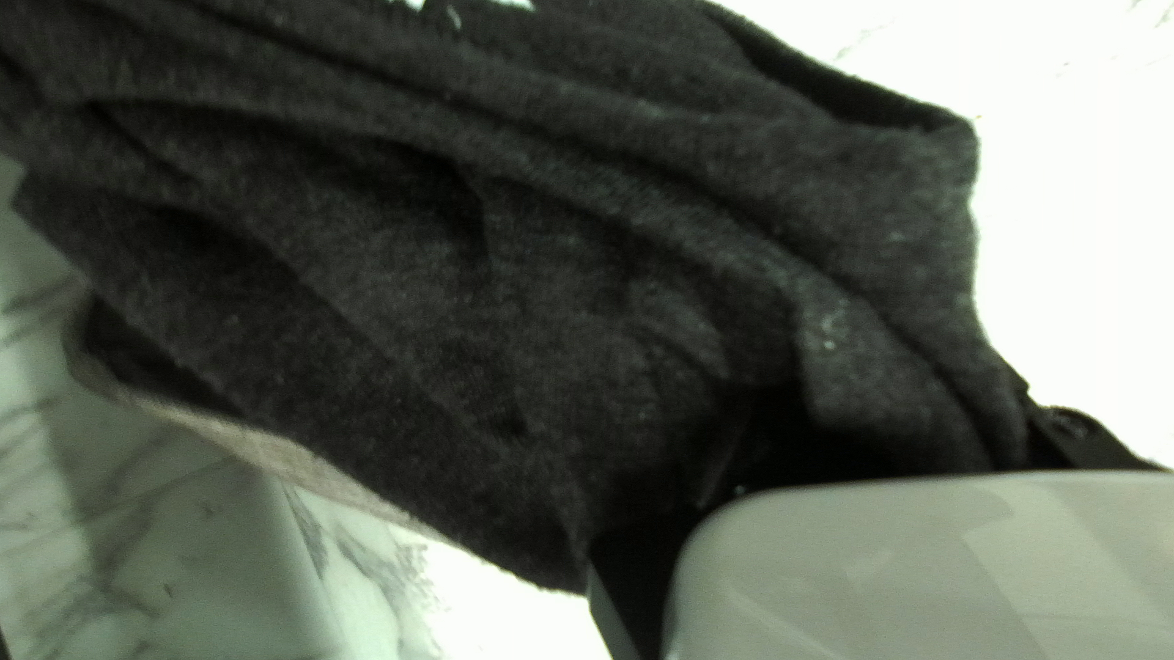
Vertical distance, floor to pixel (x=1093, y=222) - 0 cm
